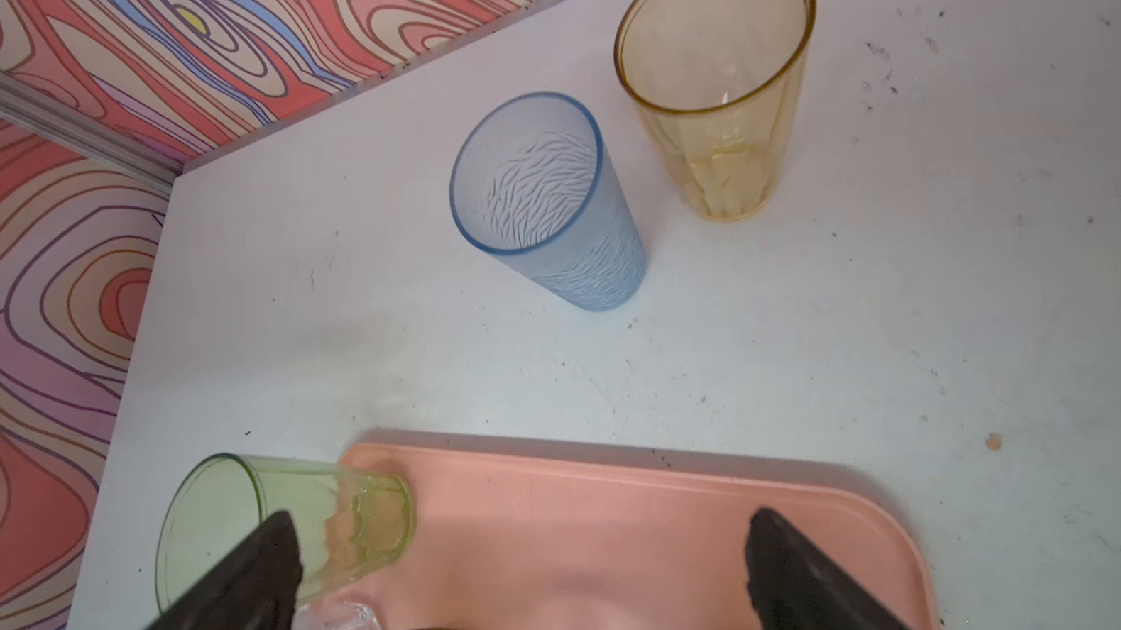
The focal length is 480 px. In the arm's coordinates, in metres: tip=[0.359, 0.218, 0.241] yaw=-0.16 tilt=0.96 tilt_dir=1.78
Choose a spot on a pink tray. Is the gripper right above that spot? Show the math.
Pink tray: pixel (563, 557)
Spot straight below the gripper: (685, 498)
Error right in the image ≈ -0.078 m
Error up in the image ≈ -0.032 m
Image right, in the arm's axes = (cos(yaw), sin(yaw)) = (cos(-0.16), sin(-0.16)) = (0.987, -0.159)
Image up, in the arm's axes = (-sin(yaw), cos(yaw)) = (0.159, 0.987)
Move = error right × image right + error up × image up = -0.078 × (0.987, -0.159) + (-0.032) × (0.159, 0.987) = (-0.082, -0.019) m
Target = tip + move = (0.359, 0.218) + (-0.082, -0.019) = (0.277, 0.199) m
Length of the move = √((-0.082)² + (-0.019)²) = 0.084 m
Lined up (within 0.02 m)? 0.084 ≥ 0.02, so no
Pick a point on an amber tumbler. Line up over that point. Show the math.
Amber tumbler: pixel (728, 137)
Spot straight below the gripper: (685, 498)
Error right in the image ≈ 0.058 m
Error up in the image ≈ 0.142 m
Image right, in the arm's axes = (cos(yaw), sin(yaw)) = (cos(-0.16), sin(-0.16)) = (0.987, -0.159)
Image up, in the arm's axes = (-sin(yaw), cos(yaw)) = (0.159, 0.987)
Move = error right × image right + error up × image up = 0.058 × (0.987, -0.159) + 0.142 × (0.159, 0.987) = (0.080, 0.131) m
Target = tip + move = (0.359, 0.218) + (0.080, 0.131) = (0.439, 0.349) m
Length of the move = √(0.080² + 0.131²) = 0.153 m
Lined up already (within 0.02 m)? 0.153 ≥ 0.02, so no
